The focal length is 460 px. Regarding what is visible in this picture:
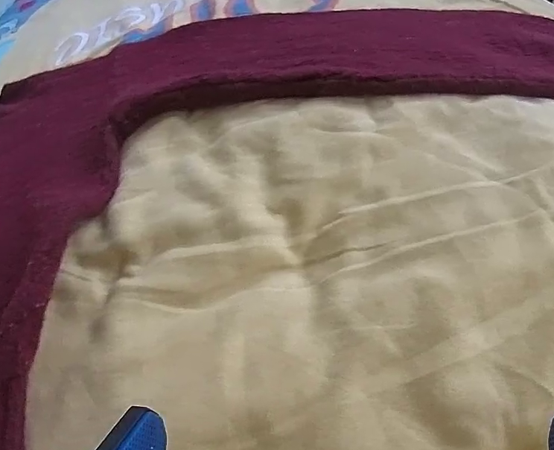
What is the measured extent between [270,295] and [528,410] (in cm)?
13.3

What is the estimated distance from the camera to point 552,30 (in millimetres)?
337

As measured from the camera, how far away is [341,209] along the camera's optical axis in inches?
9.89

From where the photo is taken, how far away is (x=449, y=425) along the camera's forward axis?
6.44 inches

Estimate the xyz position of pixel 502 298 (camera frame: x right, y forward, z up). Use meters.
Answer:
(0.103, 0.191, -0.033)

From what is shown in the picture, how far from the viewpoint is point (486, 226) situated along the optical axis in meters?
0.22

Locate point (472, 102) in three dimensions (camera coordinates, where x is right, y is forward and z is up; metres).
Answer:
(0.129, 0.285, 0.086)

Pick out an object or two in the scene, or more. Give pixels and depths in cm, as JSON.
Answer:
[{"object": "yellow bedcover", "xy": [408, 288], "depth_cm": 20.9}]

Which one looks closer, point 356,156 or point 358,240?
point 358,240

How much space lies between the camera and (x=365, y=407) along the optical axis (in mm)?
179

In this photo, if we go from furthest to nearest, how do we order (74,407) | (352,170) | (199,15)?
1. (199,15)
2. (352,170)
3. (74,407)

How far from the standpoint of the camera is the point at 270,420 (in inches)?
7.29

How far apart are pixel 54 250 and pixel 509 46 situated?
358 millimetres

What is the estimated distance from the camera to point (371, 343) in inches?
7.73

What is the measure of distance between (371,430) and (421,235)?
4.05 inches

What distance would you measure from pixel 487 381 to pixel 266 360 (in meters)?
0.10

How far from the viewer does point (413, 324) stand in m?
0.20

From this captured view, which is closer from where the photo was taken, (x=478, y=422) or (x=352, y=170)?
(x=478, y=422)
